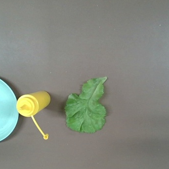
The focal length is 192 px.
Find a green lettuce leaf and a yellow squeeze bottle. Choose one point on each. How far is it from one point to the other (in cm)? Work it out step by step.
Green lettuce leaf: pixel (86, 108), depth ≈ 53.2 cm
Yellow squeeze bottle: pixel (33, 104), depth ≈ 39.2 cm
Difference in the image plane ≈ 11.2 cm
Depth difference = 53.2 − 39.2 = 14.0 cm
Straight-line distance = √(difference in the image plane² + depth difference²) = √(11.2² + 14.0²) = 17.9 cm
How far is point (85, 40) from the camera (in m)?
0.510
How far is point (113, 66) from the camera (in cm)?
52.0
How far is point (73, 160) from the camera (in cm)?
56.9
